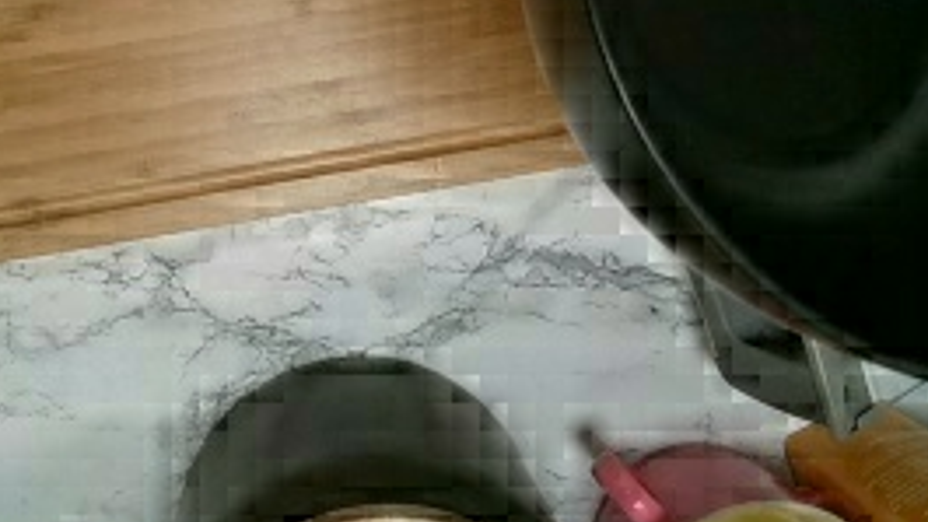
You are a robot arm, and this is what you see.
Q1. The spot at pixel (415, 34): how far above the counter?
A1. 1.6cm

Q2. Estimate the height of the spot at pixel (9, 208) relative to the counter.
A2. 2.0cm

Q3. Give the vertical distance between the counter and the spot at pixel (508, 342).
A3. 0.0cm

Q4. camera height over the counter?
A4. 48.2cm

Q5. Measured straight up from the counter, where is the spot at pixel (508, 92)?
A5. 1.6cm

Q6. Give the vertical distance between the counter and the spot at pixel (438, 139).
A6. 1.7cm

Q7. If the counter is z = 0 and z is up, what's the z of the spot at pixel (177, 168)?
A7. 2.0cm

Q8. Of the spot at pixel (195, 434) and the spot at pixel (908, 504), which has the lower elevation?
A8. the spot at pixel (195, 434)

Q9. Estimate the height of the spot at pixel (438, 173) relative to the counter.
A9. 1.8cm

